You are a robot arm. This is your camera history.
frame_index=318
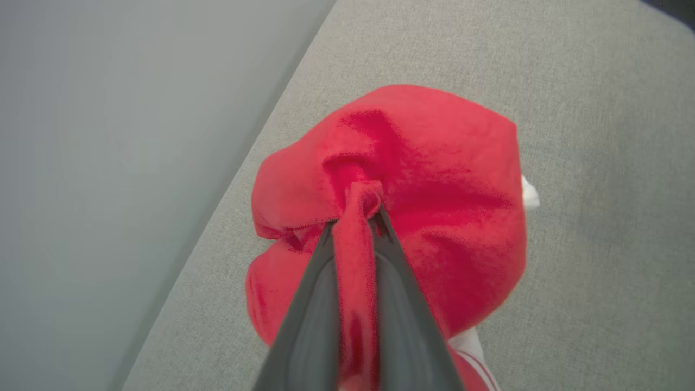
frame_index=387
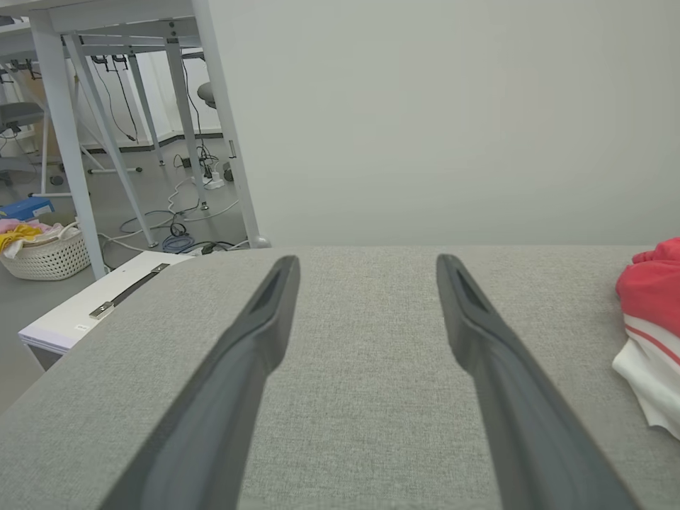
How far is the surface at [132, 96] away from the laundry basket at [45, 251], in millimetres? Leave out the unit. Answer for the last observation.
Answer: 1849
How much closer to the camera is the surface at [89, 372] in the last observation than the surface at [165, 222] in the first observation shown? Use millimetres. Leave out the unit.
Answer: 150
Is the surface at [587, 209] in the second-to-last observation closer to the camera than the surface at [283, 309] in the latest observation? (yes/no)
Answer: no
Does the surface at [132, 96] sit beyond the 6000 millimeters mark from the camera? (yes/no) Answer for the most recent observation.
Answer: no
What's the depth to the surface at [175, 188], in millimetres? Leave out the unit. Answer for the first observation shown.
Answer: 460
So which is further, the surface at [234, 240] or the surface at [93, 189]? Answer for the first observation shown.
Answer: surface at [93, 189]
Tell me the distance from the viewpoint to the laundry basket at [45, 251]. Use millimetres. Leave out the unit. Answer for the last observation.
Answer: 1105
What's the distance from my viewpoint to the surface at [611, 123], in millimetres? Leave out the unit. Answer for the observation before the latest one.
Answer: 240
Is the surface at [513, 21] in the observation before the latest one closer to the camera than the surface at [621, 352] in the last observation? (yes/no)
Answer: no
